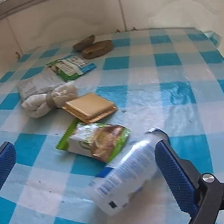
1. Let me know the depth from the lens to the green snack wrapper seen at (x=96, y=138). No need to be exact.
roughly 206mm
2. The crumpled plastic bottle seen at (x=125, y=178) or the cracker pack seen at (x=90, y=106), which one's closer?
the crumpled plastic bottle
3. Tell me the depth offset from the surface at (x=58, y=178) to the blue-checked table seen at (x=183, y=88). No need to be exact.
roughly 78mm
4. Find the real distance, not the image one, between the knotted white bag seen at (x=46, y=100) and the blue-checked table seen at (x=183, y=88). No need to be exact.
roughly 224mm
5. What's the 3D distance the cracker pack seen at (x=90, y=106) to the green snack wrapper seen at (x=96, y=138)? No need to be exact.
roughly 57mm
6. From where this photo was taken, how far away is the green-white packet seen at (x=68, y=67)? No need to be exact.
roughly 364mm
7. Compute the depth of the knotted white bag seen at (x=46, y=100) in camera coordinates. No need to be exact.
roughly 259mm
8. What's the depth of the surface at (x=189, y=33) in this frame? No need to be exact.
roughly 424mm
